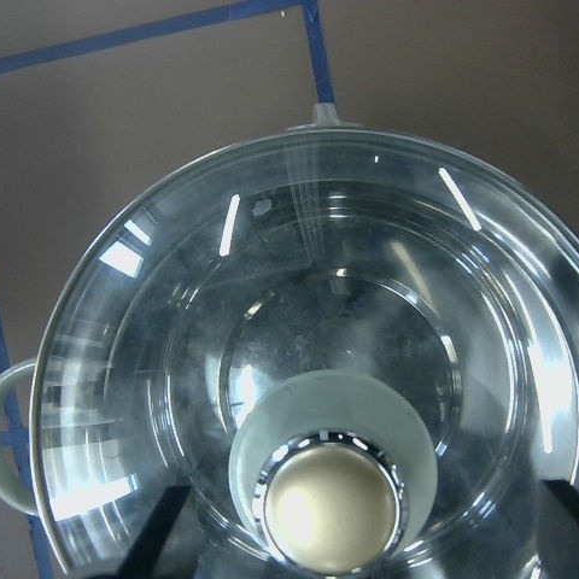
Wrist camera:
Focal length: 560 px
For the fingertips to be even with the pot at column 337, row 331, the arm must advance 141 mm.
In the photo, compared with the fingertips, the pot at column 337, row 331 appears higher.
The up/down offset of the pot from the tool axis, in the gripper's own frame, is 23 mm up.
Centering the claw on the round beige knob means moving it 9 mm to the left and 2 mm down.
